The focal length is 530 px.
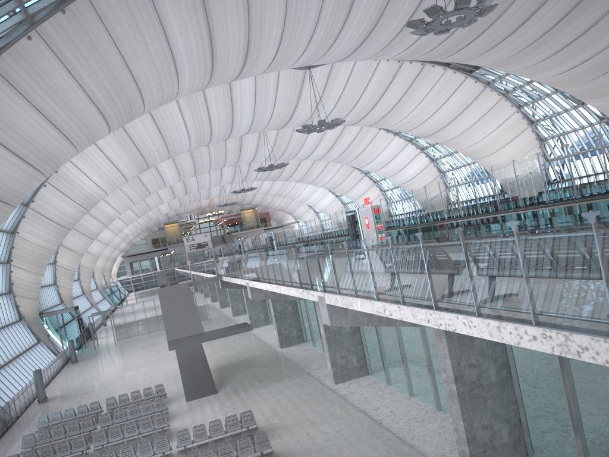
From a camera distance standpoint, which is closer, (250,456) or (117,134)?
(250,456)

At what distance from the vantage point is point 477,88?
47.8 metres

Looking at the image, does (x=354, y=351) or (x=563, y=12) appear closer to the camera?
(x=354, y=351)

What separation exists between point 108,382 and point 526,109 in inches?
1669

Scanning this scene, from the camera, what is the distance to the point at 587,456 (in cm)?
1105

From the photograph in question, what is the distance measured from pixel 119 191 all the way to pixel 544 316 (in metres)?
58.0

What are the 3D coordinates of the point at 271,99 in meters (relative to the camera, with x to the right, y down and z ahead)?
(-2.76, -10.80, 44.05)

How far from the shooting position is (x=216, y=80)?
99.8 ft

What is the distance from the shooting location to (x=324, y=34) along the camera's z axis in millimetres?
29347

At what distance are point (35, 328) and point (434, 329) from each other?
38587mm

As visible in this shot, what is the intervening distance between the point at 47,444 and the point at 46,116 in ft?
45.8

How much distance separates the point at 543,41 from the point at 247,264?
25.6 meters

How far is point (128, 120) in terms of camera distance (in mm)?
29094

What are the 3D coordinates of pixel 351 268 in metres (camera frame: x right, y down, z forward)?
(0.87, 0.75, 9.80)

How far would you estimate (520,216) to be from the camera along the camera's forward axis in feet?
39.8

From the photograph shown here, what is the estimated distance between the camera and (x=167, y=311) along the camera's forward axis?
1028 inches

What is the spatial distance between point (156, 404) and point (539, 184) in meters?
16.8

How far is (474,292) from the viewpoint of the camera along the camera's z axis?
6.10 m

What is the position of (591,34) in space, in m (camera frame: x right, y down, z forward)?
(17.88, -12.06, 32.87)

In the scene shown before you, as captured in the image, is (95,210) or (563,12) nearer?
(563,12)

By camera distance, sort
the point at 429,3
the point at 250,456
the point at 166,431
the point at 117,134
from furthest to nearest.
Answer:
the point at 117,134, the point at 429,3, the point at 166,431, the point at 250,456

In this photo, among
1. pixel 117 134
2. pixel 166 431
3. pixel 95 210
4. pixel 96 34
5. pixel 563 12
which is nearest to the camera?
pixel 166 431

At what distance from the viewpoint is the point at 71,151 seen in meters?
27.2
